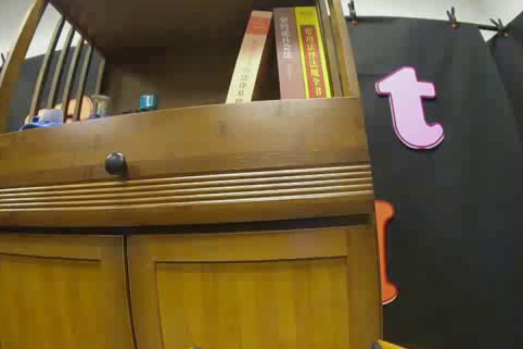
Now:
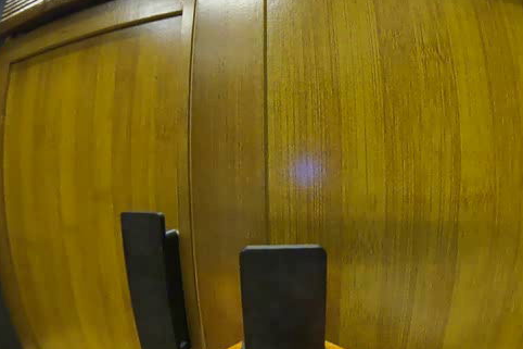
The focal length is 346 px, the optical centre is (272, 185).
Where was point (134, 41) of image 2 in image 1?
[74, 272]
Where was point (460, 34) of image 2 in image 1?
[250, 288]
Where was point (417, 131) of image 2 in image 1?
[223, 341]
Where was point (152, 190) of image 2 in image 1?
out of view
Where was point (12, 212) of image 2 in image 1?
[5, 347]
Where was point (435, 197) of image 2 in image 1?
out of view
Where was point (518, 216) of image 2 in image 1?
out of view
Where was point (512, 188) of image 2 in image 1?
out of view
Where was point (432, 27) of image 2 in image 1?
[232, 286]
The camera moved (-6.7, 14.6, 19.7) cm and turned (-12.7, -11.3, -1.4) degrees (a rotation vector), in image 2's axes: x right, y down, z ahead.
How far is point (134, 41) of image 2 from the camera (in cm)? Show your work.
Match in image 1: (74, 272)
Lens distortion: too large to triangulate
Depth by eye ≈ 22.6 cm
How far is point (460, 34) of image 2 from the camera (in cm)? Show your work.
Match in image 1: (250, 288)
Lens distortion: too large to triangulate
Depth by eye ≈ 16.8 cm
